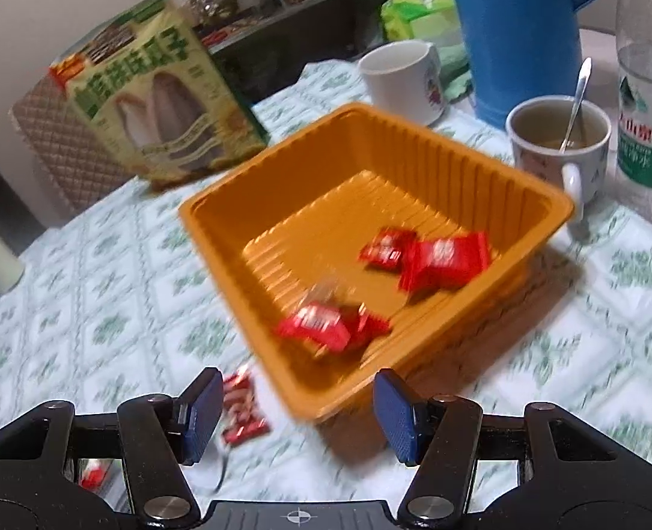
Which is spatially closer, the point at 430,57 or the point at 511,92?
the point at 511,92

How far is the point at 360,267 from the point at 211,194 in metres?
0.156

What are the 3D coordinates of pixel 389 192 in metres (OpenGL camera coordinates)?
(0.060, 0.069, -0.423)

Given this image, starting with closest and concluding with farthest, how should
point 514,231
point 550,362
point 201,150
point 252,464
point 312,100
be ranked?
point 550,362 → point 252,464 → point 514,231 → point 201,150 → point 312,100

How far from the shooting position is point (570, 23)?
0.330 meters

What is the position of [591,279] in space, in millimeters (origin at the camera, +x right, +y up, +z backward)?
(188, -9, -279)

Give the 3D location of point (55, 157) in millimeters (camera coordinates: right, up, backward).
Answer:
(-759, 308, -1081)

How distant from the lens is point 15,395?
1.337 ft

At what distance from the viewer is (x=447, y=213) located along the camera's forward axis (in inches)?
14.53

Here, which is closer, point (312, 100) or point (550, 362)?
point (550, 362)

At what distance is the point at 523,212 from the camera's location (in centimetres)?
28.8

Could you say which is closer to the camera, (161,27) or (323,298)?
(323,298)

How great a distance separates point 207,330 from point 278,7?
0.989 m

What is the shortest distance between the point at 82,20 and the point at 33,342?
1098 mm

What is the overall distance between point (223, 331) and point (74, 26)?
4.068ft

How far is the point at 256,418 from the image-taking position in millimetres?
292

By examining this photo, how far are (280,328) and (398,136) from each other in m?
0.207

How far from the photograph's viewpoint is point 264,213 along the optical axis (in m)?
0.433

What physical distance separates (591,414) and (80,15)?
4.858 ft

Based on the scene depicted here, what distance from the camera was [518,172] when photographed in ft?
0.939

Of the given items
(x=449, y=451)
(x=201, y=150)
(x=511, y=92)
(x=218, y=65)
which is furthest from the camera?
(x=201, y=150)

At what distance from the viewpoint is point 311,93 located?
0.658 meters

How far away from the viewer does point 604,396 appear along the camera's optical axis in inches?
8.82
